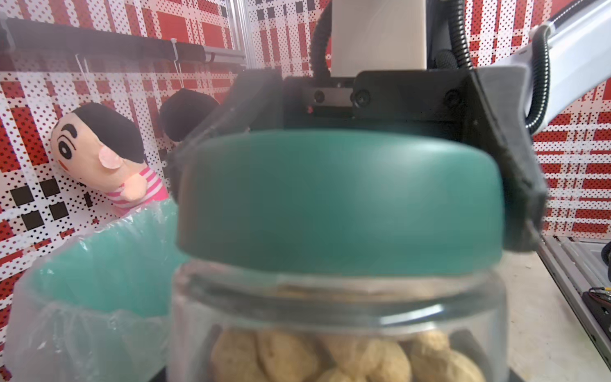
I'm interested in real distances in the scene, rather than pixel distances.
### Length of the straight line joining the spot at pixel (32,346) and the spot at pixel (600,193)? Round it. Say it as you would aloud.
Ninety centimetres.

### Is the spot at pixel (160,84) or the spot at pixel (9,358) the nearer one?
The spot at pixel (9,358).

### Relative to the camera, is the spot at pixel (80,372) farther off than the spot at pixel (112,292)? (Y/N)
N.

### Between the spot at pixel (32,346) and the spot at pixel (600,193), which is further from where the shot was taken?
The spot at pixel (600,193).

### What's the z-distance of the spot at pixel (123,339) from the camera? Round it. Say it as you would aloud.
Sixteen centimetres.

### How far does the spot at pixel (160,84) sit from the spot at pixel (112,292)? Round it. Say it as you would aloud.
Forty-three centimetres.

